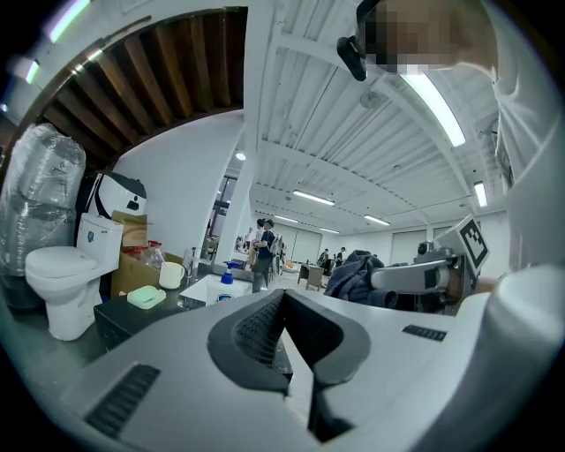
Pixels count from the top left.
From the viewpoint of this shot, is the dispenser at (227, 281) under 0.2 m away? No
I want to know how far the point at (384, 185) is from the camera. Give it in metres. Roughly 2.63 m
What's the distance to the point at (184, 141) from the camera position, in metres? Roughly 1.30 m
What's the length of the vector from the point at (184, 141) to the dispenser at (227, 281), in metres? Roughly 1.93 m
